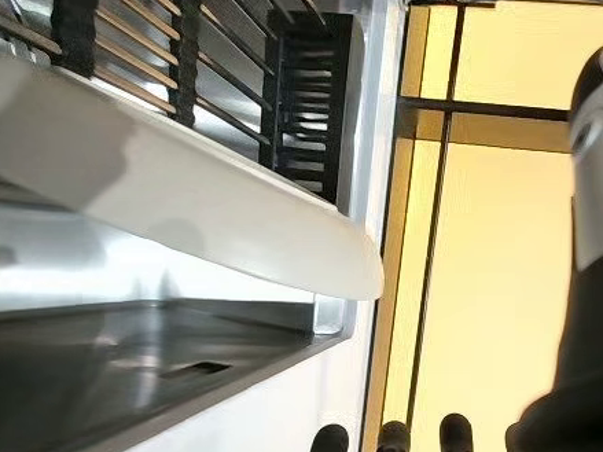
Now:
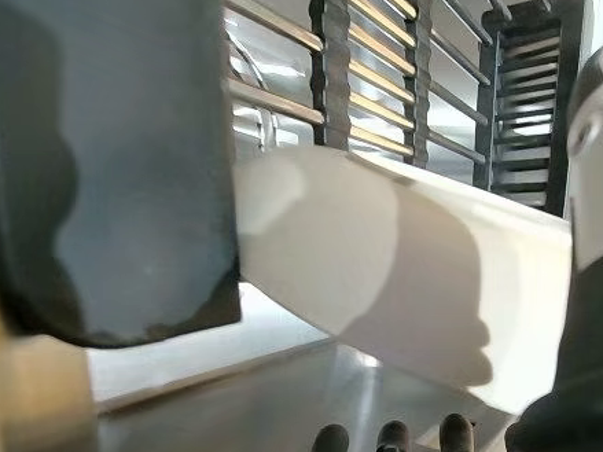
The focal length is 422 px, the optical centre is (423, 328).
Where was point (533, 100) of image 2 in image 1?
[315, 100]
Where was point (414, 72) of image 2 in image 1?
[179, 38]
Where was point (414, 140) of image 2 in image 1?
[178, 100]
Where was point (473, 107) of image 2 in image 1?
[257, 93]
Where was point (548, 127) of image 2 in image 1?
[325, 125]
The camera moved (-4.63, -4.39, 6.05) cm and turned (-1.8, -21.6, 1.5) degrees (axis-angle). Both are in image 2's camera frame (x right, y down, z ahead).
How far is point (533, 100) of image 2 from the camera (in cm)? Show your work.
In image 1: (315, 100)
Lens distortion: small
With the camera's turn undone = (315, 100) rotated by (1.8, 21.6, -1.5) degrees = (470, 90)
Shift in x = 470 - 533 = -63 px
Pixels from centre = 470 - 423 = 47 px
Depth = (focal length * move right - pixels from centre * move ahead) / shift = (422 * (-4.63) - 47 * 6.05) / (-63) = (-1953.86 - 284.35) / (-63) = -2238.21 / (-63) = 35.5 cm
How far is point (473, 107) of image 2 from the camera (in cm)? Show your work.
In image 1: (257, 93)
Lens distortion: small
With the camera's turn undone = (257, 93) rotated by (1.8, 21.6, -1.5) degrees = (417, 95)
Shift in x = 417 - 473 = -56 px
Pixels from centre = 417 - 423 = -6 px
Depth = (focal length * move right - pixels from centre * move ahead) / shift = (422 * (-4.63) - (-6) * 6.05) / (-56) = (-1953.86 - (-36.3)) / (-56) = -1917.56 / (-56) = 34.2 cm
